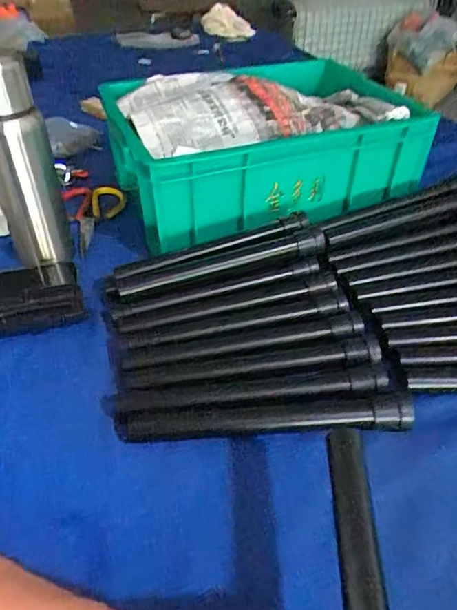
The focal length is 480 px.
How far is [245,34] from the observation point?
1543mm

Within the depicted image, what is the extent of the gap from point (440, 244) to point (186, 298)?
1.104 feet

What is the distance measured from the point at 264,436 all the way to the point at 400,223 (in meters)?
0.361

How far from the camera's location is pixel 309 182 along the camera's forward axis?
2.016ft

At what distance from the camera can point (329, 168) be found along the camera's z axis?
2.004 ft

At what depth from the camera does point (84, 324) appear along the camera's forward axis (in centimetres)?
51.9

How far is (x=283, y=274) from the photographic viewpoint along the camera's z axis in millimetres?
559

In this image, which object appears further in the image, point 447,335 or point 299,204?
point 299,204

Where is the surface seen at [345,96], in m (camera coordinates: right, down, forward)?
(0.184, -0.327, 0.745)

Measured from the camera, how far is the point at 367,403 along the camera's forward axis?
0.424 m

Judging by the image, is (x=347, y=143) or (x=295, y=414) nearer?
(x=295, y=414)

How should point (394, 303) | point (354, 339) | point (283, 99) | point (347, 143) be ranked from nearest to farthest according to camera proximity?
point (354, 339) → point (394, 303) → point (347, 143) → point (283, 99)

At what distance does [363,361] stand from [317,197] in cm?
26.9

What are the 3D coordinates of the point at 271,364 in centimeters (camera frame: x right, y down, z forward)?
(4.2, 5.8, 46.5)

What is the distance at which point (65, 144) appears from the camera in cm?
80.3

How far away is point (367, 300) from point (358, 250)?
3.53 inches

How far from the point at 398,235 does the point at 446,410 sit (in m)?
0.263

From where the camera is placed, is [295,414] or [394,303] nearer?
[295,414]

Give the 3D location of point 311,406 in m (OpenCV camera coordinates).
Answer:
(0.074, 0.091, 0.425)

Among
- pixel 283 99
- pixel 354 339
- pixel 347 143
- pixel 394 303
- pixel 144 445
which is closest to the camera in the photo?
pixel 144 445

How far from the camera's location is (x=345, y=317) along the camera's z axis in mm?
506

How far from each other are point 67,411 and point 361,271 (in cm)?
36.5

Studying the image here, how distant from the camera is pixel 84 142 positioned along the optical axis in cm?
82.3
